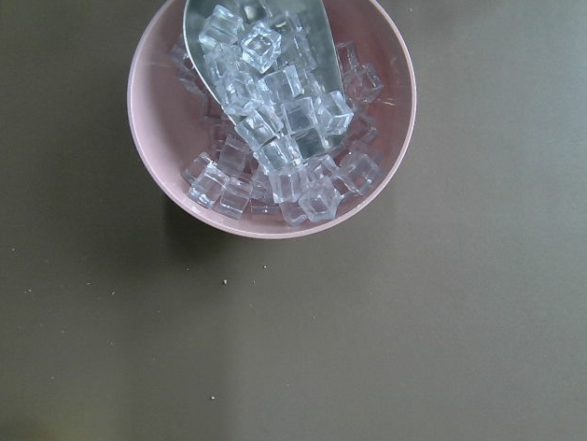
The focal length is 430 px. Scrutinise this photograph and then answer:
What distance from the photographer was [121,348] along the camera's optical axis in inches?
14.86

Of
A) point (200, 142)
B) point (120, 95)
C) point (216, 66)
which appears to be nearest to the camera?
point (216, 66)

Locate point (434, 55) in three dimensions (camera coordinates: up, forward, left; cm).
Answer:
(15.4, 40.2, -13.2)

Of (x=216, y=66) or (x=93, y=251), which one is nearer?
(x=216, y=66)

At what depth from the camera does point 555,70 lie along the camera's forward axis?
40.3 centimetres

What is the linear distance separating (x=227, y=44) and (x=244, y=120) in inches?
2.19

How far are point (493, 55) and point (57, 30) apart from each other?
407 millimetres

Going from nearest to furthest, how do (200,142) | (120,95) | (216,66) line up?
(216,66), (200,142), (120,95)

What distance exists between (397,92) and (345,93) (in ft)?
0.147

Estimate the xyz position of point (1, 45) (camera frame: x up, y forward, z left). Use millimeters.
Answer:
(162, 397, 270)

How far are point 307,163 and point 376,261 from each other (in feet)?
0.404

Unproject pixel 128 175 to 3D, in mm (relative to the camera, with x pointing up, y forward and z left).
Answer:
(41, 389, 149)

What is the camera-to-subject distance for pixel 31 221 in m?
0.385

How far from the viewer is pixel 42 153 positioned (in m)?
0.390

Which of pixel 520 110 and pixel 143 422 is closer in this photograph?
pixel 143 422

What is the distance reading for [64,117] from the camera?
39.3 cm

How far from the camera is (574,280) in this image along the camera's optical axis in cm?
38.8

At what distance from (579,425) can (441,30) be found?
0.378m

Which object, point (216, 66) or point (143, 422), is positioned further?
point (143, 422)

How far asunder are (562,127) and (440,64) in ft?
0.415

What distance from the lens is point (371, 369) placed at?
0.379 meters

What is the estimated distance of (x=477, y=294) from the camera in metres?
0.385

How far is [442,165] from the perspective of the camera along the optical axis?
1.293 feet
